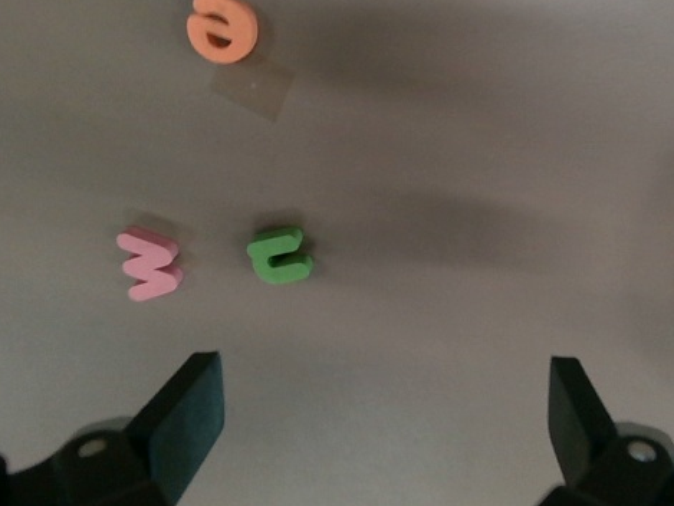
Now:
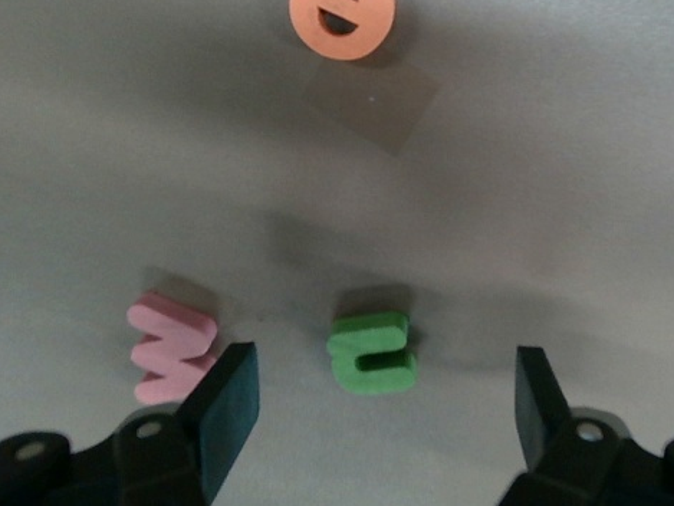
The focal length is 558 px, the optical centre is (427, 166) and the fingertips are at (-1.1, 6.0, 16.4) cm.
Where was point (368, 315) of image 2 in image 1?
[274, 229]
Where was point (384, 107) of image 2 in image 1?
[262, 90]
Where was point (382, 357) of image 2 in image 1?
[285, 256]
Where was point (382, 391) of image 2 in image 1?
[289, 280]
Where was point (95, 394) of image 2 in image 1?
[100, 296]
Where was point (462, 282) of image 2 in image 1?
[333, 202]
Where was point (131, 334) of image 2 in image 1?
[121, 253]
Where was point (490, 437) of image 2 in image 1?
[375, 309]
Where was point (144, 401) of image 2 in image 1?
[135, 299]
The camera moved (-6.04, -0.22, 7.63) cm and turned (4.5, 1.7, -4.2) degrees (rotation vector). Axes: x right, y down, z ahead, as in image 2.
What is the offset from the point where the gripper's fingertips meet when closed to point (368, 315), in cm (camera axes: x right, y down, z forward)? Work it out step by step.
In image 1: (274, 229)
Lens distortion: small
Without the rotation = (274, 229) rotated by (-4.5, -1.7, 4.2) degrees = (248, 262)
Parallax in x = 248 - 368 = -120 px
Pixels from centre = 248 - 427 = -179 px
Depth = (focal length * move right - pixels from centre * move ahead) / parallax = (558 * (-6.04) - (-179) * 7.63) / (-120) = (-3370.32 - (-1365.77)) / (-120) = -2004.55 / (-120) = 16.7 cm
Right of the camera = (x - centre x) * depth / focal length = (368 - 427) * 16.7 / 558 = -1.8 cm
Down from the camera = (y - centre y) * depth / focal length = (315 - 166) * 16.7 / 558 = 4.5 cm
From the fingertips = (right, down, depth) - fingertips = (-1.8, 4.5, 16.7) - (-1.1, 6.0, 16.4) = (-0.7, -1.5, 0.3) cm
Is that point where the fingertips would close? maybe
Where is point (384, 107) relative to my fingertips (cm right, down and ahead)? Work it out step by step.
In image 1: (262, 90)
Lens distortion: small
Without the rotation = (262, 90) rotated by (-4.5, -1.7, 4.2) degrees = (250, 121)
Parallax in x = 250 - 384 = -134 px
Pixels from centre = 250 - 427 = -177 px
Depth = (focal length * move right - pixels from centre * move ahead) / parallax = (558 * (-6.04) - (-177) * 7.63) / (-134) = (-3370.32 - (-1350.51)) / (-134) = -2019.81 / (-134) = 15.1 cm
Right of the camera = (x - centre x) * depth / focal length = (384 - 427) * 15.1 / 558 = -1.2 cm
Down from the camera = (y - centre y) * depth / focal length = (107 - 166) * 15.1 / 558 = -1.6 cm
From the fingertips = (right, down, depth) - fingertips = (-1.2, -1.6, 15.1) - (-1.1, 6.0, 16.4) = (-0.1, -7.6, -1.3) cm
Is that point where the fingertips would close? no
